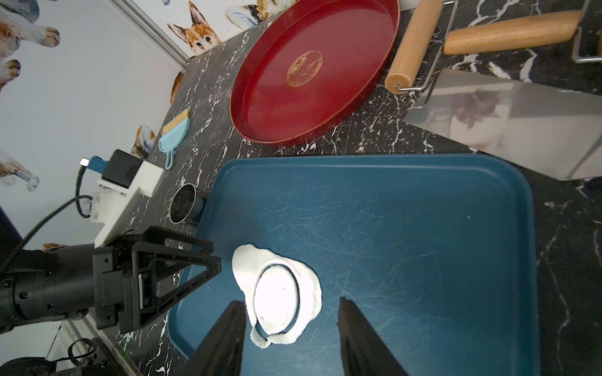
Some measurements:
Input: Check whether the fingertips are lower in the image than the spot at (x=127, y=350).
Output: nope
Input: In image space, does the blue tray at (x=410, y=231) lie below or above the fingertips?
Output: above
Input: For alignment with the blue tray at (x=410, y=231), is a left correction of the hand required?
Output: nope
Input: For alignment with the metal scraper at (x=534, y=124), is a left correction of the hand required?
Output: nope
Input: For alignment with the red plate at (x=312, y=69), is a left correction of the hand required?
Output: nope
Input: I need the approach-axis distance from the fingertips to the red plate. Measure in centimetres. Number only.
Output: 34.0
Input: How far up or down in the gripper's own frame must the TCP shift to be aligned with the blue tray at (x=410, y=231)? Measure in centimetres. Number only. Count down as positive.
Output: 3.1
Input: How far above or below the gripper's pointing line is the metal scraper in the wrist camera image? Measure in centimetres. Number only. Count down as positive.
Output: -5.5
